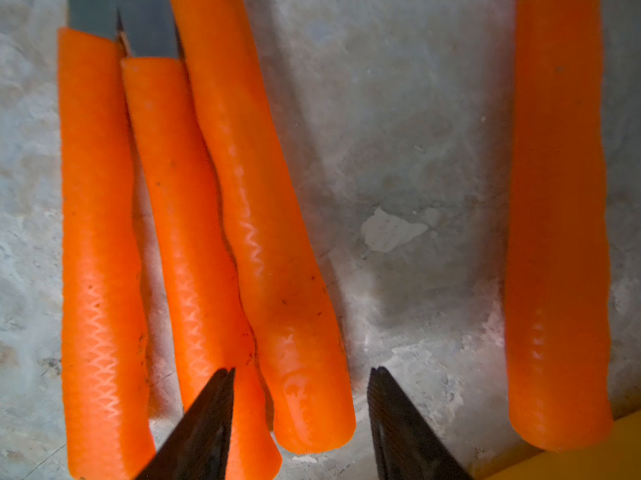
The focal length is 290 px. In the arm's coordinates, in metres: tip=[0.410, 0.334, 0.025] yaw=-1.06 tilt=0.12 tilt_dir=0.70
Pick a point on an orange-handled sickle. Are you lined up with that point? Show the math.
Orange-handled sickle: at (286, 301)
Spot straight below the gripper: (297, 384)
Offset right in the picture ≈ -0.004 m
Offset up in the picture ≈ 0.028 m
Picture right, in the arm's axes = (cos(yaw), sin(yaw)) = (cos(-1.06), sin(-1.06)) = (0.489, -0.872)
Picture up, in the arm's axes = (-sin(yaw), cos(yaw)) = (0.872, 0.489)
Move = offset right × picture right + offset up × picture up = -0.004 × (0.489, -0.872) + 0.028 × (0.872, 0.489) = (0.022, 0.017) m
Target = tip + move = (0.410, 0.334) + (0.022, 0.017) = (0.432, 0.351) m
Length of the move = √(0.022² + 0.017²) = 0.028 m
Lined up (within 0.02 m)? 0.028 ≥ 0.02, so no
